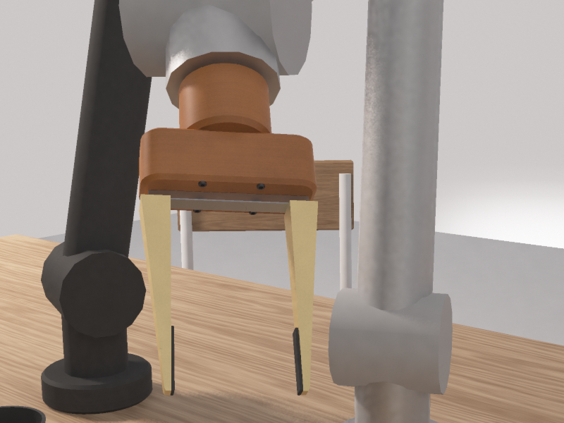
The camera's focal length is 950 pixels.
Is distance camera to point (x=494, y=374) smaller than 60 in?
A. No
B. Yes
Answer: B.
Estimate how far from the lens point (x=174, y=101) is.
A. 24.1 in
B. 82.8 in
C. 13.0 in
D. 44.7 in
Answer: A.
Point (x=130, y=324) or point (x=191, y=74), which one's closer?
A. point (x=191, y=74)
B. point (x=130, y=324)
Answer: A.
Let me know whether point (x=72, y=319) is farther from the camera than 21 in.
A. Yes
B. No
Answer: A.
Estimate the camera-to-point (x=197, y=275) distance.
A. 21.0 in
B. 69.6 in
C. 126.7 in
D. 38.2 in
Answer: B.
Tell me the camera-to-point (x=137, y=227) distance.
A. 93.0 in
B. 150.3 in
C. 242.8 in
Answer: C.
